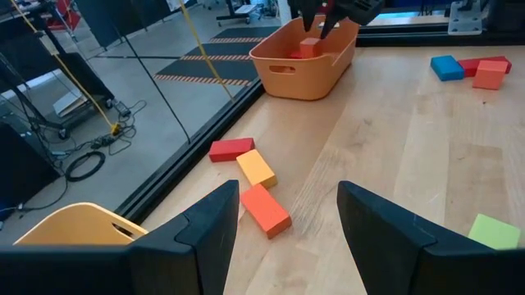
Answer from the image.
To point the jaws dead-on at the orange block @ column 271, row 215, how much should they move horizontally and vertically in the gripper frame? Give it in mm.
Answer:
left by 4 mm, then down by 98 mm
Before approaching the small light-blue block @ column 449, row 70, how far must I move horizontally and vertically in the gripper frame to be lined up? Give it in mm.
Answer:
right by 270 mm, then up by 32 mm
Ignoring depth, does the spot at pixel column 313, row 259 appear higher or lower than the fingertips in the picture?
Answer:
lower
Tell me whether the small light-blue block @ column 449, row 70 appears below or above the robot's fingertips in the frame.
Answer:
above
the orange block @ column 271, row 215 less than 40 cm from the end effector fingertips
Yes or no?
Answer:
yes
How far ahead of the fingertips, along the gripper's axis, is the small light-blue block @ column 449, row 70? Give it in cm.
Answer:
roughly 32.3 cm
